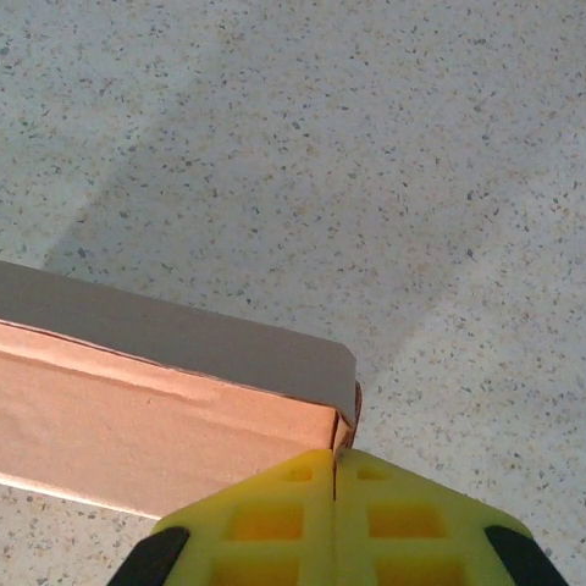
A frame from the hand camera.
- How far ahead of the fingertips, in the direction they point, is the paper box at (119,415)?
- 26 millimetres in the pointing direction.
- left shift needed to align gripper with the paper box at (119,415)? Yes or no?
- yes
